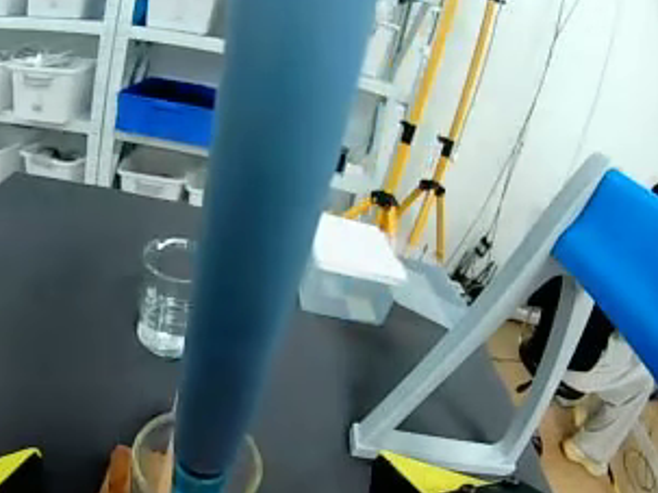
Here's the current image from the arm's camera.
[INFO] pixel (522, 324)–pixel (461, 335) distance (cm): 253.0
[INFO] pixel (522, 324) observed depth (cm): 255.1
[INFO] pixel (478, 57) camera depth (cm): 173.5
